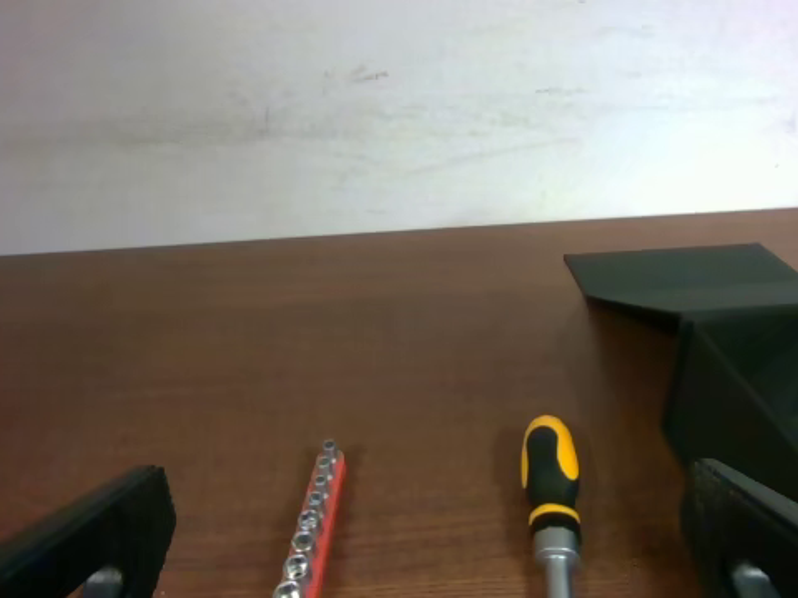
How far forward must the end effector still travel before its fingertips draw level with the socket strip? 110 millimetres
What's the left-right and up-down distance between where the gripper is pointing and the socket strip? left: 56 millimetres; down: 144 millimetres
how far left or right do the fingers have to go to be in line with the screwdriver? right: 64 millimetres
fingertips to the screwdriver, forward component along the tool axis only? 153 millimetres
